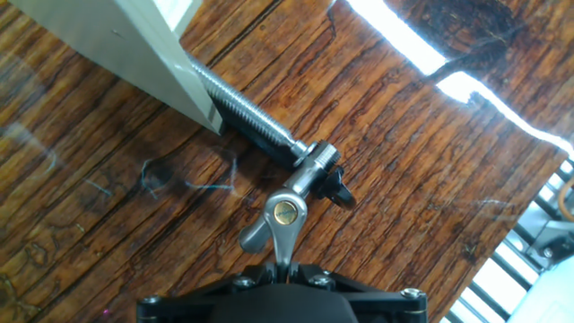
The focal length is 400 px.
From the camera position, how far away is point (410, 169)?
1.416 feet

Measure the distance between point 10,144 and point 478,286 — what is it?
0.50 meters

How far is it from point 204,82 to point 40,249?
256 millimetres

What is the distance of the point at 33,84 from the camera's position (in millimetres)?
410

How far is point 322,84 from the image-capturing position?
1.414ft

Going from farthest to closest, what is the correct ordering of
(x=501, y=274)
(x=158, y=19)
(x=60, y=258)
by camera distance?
(x=501, y=274) > (x=60, y=258) > (x=158, y=19)

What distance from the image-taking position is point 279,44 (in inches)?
16.96

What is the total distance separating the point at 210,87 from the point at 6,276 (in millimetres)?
292

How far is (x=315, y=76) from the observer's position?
1.414ft

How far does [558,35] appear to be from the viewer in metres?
0.45

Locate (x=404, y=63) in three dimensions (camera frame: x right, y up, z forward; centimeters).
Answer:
(12.4, 10.2, 43.9)

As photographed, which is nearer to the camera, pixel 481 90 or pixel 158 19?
pixel 158 19

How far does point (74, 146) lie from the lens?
40.8 cm

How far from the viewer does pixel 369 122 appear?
1.417 ft

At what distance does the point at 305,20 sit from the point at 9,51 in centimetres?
30.4

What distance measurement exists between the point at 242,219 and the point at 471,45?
311 mm

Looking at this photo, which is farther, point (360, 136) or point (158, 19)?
point (360, 136)

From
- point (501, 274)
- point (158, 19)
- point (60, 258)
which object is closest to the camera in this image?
point (158, 19)

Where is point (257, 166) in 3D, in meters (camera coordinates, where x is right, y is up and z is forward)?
(-0.033, -0.009, 0.420)

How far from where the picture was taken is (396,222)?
427 millimetres

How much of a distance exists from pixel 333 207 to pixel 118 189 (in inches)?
8.59

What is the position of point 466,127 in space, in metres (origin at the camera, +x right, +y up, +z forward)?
(0.191, 0.032, 0.439)

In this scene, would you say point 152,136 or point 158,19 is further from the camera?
point 152,136
